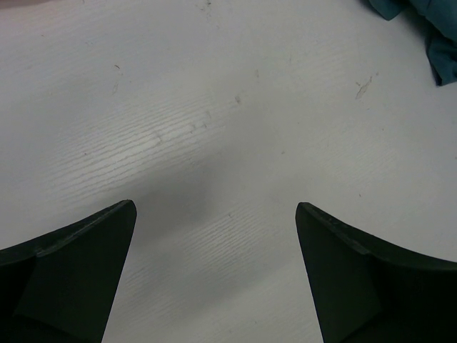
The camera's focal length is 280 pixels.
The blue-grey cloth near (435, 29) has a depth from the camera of twenty-nine centimetres.
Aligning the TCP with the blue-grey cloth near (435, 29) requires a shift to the right.
